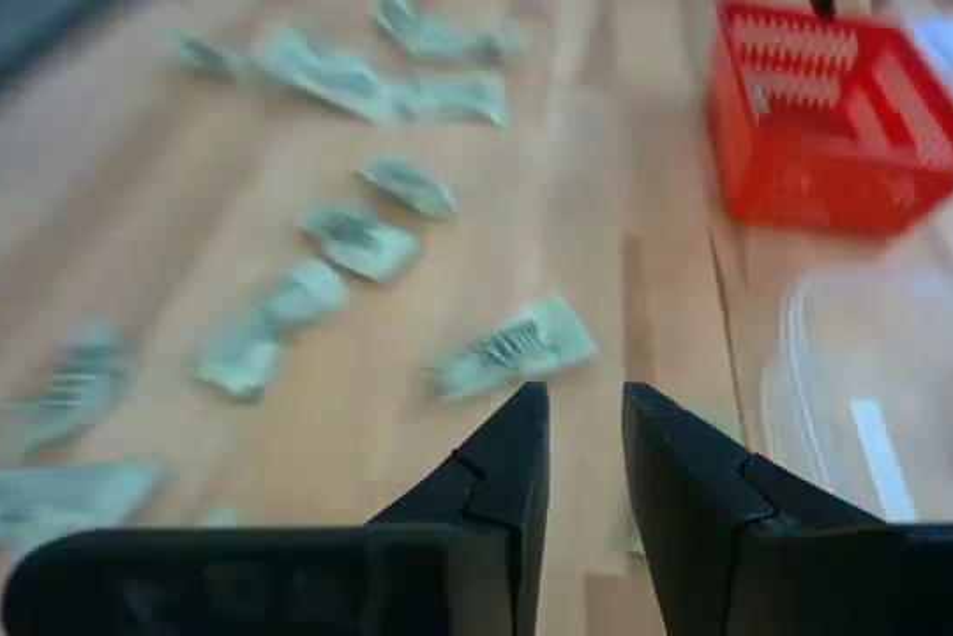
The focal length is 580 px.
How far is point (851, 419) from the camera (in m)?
0.22
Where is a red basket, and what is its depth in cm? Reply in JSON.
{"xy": [847, 124], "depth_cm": 35.3}
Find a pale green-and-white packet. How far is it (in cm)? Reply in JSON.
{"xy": [537, 345], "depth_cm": 21.4}
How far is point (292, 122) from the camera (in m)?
0.30
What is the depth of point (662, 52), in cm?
40.2
